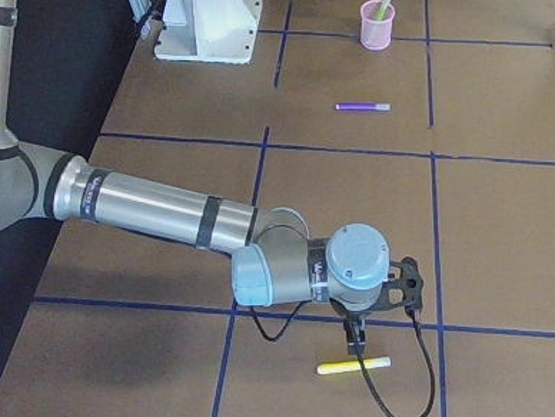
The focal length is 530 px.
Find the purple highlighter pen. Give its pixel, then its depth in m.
(339, 106), 1.319 m
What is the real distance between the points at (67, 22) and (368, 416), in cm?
109.2
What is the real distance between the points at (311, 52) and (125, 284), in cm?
75.7
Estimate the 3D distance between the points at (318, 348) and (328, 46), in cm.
81.2
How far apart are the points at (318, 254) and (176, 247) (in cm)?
55.9
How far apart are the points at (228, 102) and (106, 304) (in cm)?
55.4
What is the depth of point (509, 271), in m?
1.073
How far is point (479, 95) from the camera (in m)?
1.350
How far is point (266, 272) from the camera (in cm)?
63.2
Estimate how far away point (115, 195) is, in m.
0.732
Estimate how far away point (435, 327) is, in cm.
100.4
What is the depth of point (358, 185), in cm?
119.0
